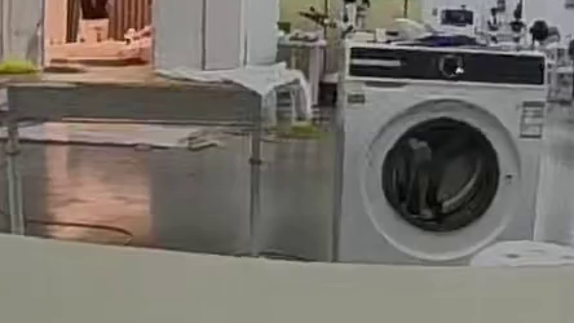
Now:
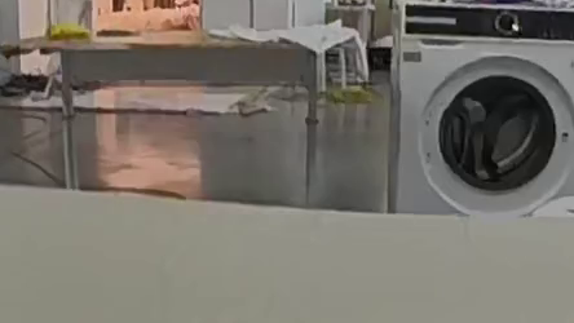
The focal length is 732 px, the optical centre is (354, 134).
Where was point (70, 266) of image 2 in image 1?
[2, 316]
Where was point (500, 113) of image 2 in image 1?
[446, 153]
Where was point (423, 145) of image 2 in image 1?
[366, 185]
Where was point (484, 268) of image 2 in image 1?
[411, 322]
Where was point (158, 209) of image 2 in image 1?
[92, 258]
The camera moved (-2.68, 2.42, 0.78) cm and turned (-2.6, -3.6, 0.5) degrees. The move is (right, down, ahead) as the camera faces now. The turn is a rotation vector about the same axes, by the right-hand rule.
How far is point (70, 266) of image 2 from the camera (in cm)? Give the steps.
Match in image 1: (2, 316)
Lens distortion: too large to triangulate
Depth by eye ≈ 74.0 cm
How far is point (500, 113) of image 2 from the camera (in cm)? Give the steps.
Match in image 1: (446, 153)
Lens distortion: small
Corrected for the turn = (446, 153) rotated by (2.6, 3.6, -0.5) degrees = (493, 119)
Shift in x = 493 - 500 = -7 px, too small to triangulate
Depth by eye ≈ 220.1 cm
